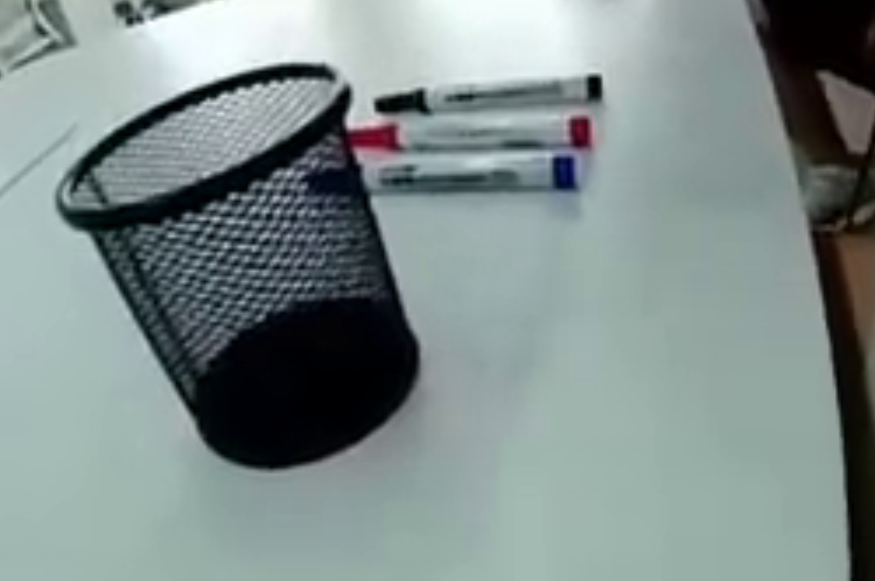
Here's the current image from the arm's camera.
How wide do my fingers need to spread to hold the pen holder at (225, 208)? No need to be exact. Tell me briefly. 7 centimetres or so.
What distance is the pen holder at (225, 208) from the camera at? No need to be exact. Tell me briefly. Somewhere near 17 centimetres.
